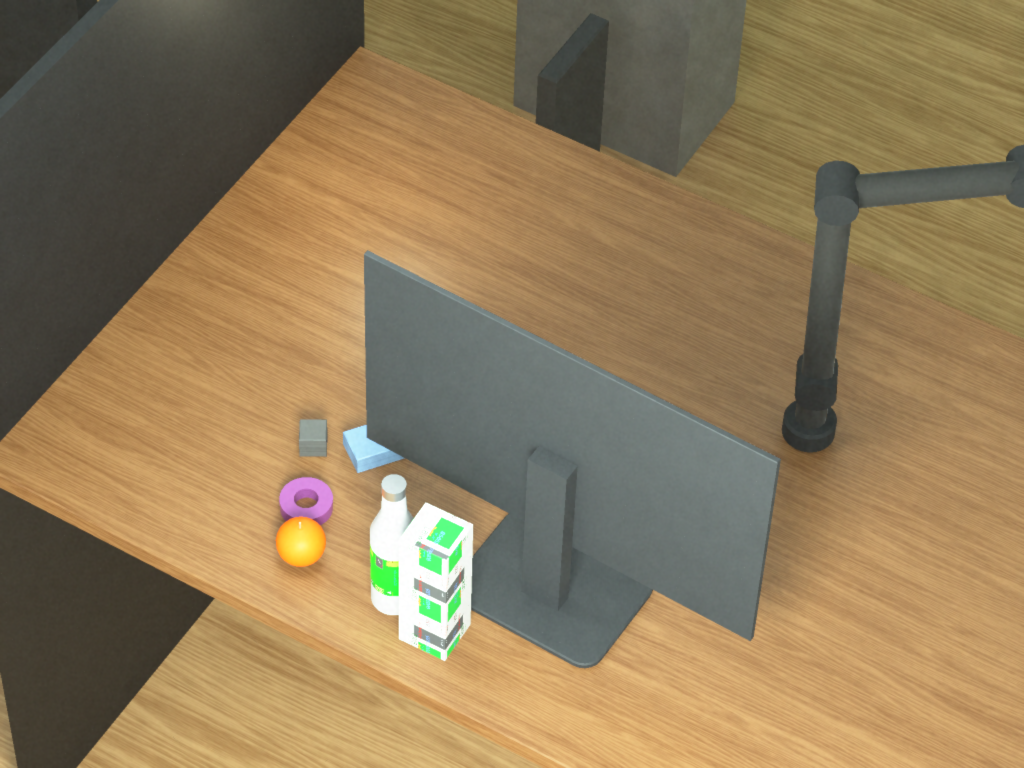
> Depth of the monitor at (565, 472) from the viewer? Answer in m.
3.63 m
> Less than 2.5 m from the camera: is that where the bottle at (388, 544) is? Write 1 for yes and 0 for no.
0
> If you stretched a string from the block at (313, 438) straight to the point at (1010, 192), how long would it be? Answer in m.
0.95 m
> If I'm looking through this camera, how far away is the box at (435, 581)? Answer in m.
3.67 m
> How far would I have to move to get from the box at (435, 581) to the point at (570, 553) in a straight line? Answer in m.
0.19 m
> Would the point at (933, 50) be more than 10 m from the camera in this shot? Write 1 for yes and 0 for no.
0
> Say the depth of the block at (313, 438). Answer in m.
3.97 m
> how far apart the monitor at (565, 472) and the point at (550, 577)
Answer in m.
0.21 m
